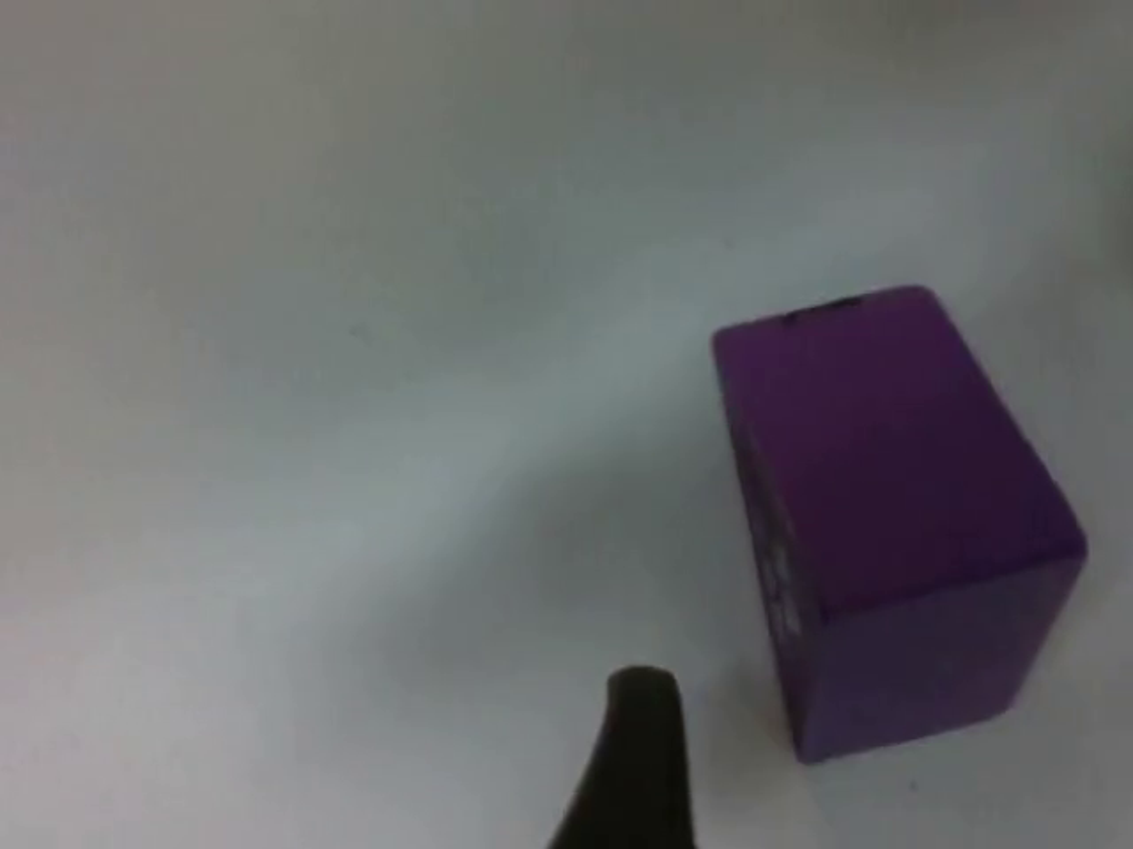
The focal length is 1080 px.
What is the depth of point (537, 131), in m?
0.140
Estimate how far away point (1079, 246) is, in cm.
14.9
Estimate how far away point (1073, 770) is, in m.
0.156
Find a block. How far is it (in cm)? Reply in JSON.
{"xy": [886, 513], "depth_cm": 12.1}
